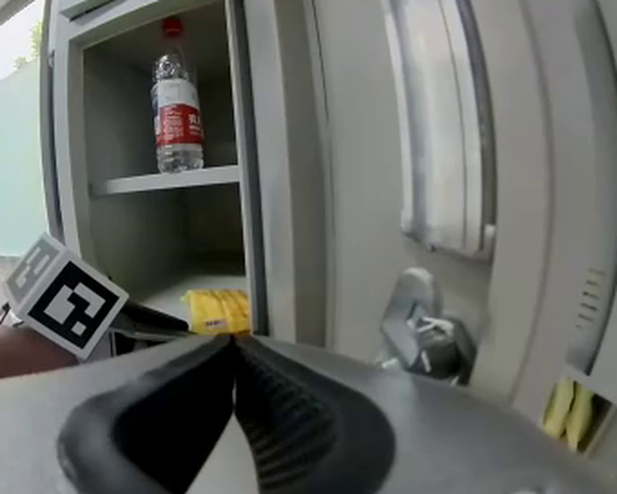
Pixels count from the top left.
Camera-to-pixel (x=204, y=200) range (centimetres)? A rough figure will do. 69
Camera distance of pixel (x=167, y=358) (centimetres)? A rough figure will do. 8
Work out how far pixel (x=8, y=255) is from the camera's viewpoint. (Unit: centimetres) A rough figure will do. 118
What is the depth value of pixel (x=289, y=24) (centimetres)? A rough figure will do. 11
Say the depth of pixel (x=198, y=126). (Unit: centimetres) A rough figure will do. 32
